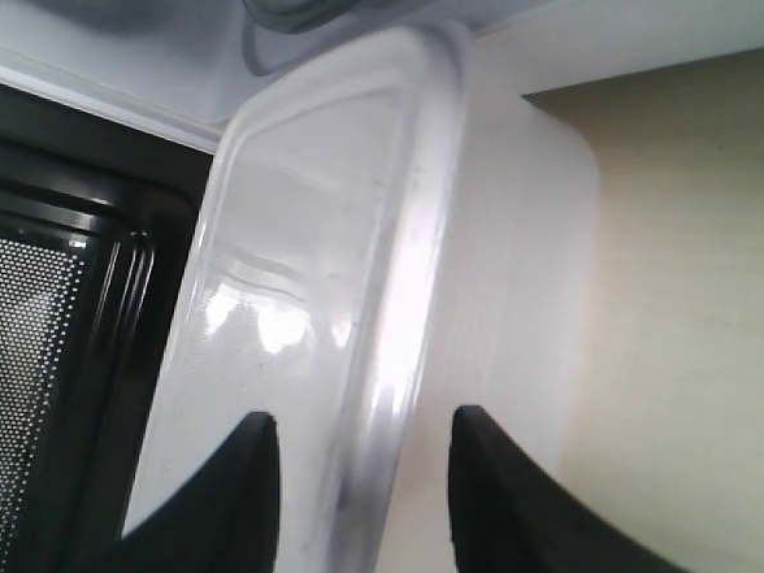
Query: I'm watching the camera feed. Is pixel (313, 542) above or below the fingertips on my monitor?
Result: below
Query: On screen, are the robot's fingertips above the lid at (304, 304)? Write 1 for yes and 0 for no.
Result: 0
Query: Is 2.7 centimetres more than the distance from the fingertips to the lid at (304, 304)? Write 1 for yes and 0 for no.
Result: 0
